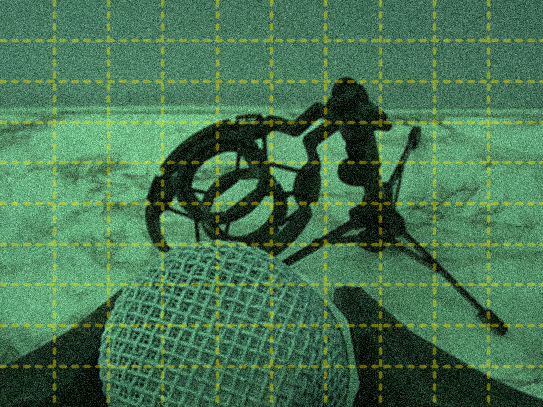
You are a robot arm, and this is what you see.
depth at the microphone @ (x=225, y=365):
9 cm
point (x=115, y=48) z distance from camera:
57 cm
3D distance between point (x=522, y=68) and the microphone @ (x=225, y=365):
45 cm
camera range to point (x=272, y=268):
10 cm
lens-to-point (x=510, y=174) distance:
46 cm
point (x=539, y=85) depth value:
47 cm
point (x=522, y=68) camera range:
46 cm
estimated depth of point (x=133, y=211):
56 cm
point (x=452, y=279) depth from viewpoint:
41 cm
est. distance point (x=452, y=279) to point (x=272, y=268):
34 cm
